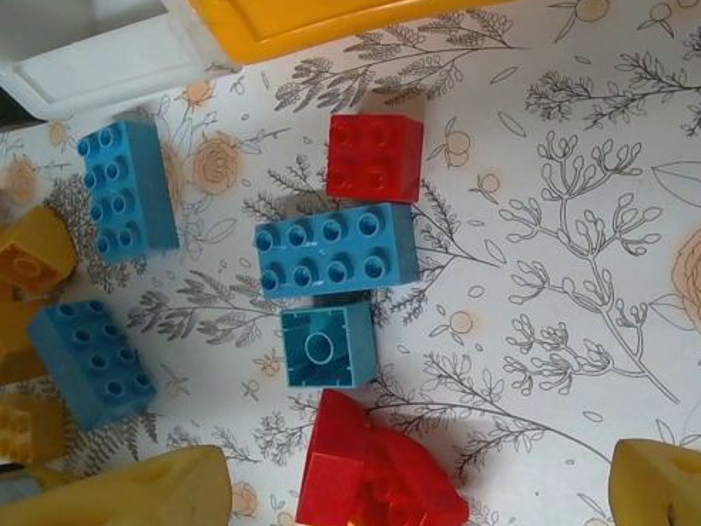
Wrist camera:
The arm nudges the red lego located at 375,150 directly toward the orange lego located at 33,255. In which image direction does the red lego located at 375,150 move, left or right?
left

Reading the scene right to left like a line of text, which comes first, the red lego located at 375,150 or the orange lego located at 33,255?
the red lego

